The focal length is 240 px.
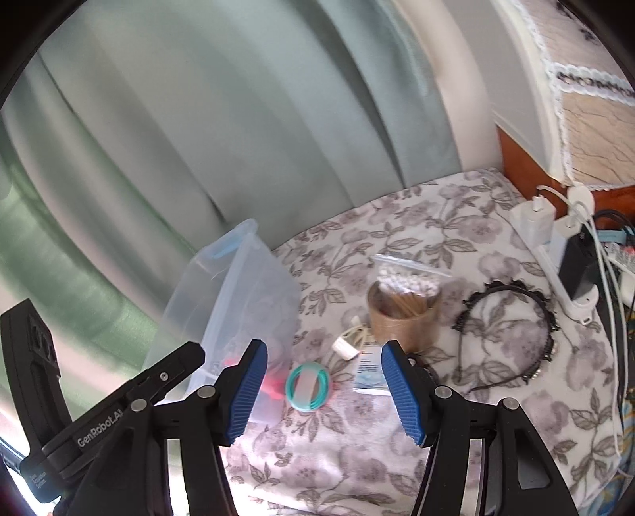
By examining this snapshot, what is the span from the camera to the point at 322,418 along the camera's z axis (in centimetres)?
28.3

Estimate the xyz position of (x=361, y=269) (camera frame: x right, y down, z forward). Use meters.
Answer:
(0.067, -0.017, 0.409)

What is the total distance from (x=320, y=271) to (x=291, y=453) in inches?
12.69

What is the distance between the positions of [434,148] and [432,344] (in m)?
0.35

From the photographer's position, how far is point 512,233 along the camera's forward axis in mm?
274

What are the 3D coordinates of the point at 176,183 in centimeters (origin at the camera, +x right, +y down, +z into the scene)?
(-30.9, -20.4, 42.3)

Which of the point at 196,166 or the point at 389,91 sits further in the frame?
the point at 196,166

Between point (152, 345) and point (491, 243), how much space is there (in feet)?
1.85

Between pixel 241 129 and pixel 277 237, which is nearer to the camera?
pixel 241 129

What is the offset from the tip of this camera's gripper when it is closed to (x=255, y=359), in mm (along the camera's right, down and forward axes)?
(-30, -2, -31)

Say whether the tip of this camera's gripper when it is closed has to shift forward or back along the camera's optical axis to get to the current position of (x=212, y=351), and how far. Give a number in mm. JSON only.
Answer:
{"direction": "forward", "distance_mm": 109}

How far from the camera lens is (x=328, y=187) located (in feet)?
1.54

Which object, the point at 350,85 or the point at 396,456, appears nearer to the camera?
the point at 396,456

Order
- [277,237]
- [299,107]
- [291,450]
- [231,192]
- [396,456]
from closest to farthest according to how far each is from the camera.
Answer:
[396,456]
[291,450]
[299,107]
[231,192]
[277,237]

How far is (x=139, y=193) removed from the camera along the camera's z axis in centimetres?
39.6

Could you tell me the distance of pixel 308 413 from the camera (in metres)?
0.30

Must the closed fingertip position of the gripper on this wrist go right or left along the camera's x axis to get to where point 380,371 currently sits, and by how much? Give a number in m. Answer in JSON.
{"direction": "right", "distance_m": 0.066}

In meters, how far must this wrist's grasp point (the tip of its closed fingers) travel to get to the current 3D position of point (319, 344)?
0.24

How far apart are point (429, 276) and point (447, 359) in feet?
0.33

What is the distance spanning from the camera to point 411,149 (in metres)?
0.38

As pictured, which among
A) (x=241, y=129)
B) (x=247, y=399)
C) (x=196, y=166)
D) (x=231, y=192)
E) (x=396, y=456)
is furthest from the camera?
(x=231, y=192)

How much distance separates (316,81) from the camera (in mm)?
275

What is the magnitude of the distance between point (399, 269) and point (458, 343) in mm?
115

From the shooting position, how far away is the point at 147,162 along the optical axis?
367mm

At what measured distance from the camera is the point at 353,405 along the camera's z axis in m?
0.27

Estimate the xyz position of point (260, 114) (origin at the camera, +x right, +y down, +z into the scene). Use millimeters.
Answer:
(-102, -276, 331)

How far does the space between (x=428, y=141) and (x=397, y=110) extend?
0.299ft
